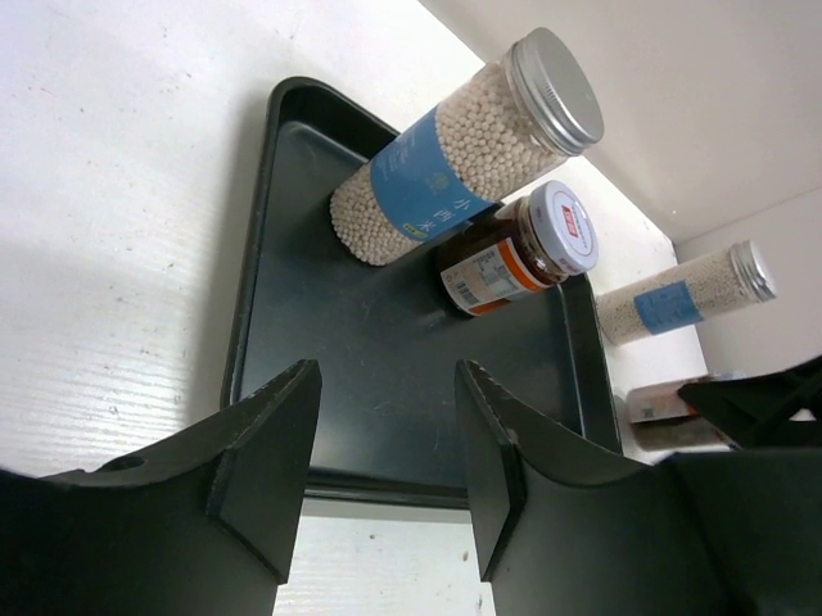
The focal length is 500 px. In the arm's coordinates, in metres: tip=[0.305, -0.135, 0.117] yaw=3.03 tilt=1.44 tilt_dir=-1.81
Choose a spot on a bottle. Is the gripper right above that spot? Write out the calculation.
Bottle: pixel (450, 167)
Going straight down, the gripper lands at: (223, 441)
Offset right in the picture ≈ 0.048 m
Offset up in the picture ≈ 0.123 m
Picture right, in the arm's axes = (cos(yaw), sin(yaw)) = (cos(3.03), sin(3.03)) = (-0.994, 0.111)
Picture up, in the arm's axes = (-sin(yaw), cos(yaw)) = (-0.111, -0.994)
Move = offset right × picture right + offset up × picture up = 0.048 × (-0.994, 0.111) + 0.123 × (-0.111, -0.994) = (-0.061, -0.117) m
Target = tip + move = (0.305, -0.135) + (-0.061, -0.117) = (0.244, -0.252) m
Length of the move = √((-0.061)² + (-0.117)²) = 0.132 m
Lined up (within 0.02 m)? 0.132 ≥ 0.02, so no
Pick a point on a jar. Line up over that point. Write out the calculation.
Jar: pixel (514, 263)
Going straight down, the gripper lands at: (223, 441)
Offset right in the picture ≈ 0.137 m
Offset up in the picture ≈ 0.122 m
Picture right, in the arm's axes = (cos(yaw), sin(yaw)) = (cos(3.03), sin(3.03)) = (-0.994, 0.111)
Picture up, in the arm's axes = (-sin(yaw), cos(yaw)) = (-0.111, -0.994)
Move = offset right × picture right + offset up × picture up = 0.137 × (-0.994, 0.111) + 0.122 × (-0.111, -0.994) = (-0.150, -0.106) m
Target = tip + move = (0.305, -0.135) + (-0.150, -0.106) = (0.155, -0.241) m
Length of the move = √((-0.150)² + (-0.106)²) = 0.184 m
Lined up before the move (within 0.02 m)? 0.184 ≥ 0.02, so no
